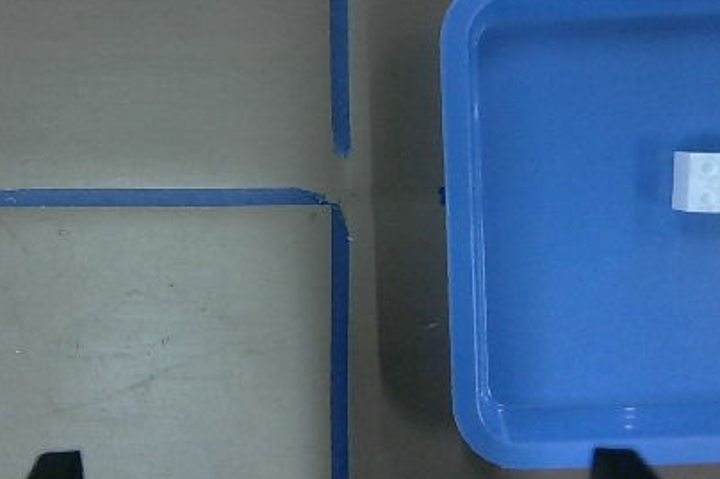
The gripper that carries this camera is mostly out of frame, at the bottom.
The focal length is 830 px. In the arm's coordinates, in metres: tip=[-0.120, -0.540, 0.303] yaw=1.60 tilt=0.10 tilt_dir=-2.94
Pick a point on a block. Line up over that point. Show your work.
Block: at (710, 180)
Where the gripper would land: (313, 251)
Gap right in the picture ≈ 0.212 m
Gap up in the picture ≈ 0.037 m
Picture right, in the arm's axes = (cos(yaw), sin(yaw)) = (cos(1.60), sin(1.60)) = (-0.029, 1.000)
Picture up, in the arm's axes = (-sin(yaw), cos(yaw)) = (-1.000, -0.029)
Move = gap right · picture right + gap up · picture up = 0.212 · (-0.029, 1.000) + 0.037 · (-1.000, -0.029) = (-0.043, 0.211) m
Goal = tip + move = (-0.120, -0.540) + (-0.043, 0.211) = (-0.163, -0.329) m
Length of the move = √((-0.043)² + 0.211²) = 0.215 m
Already lined up (within 0.02 m)? 0.215 ≥ 0.02, so no
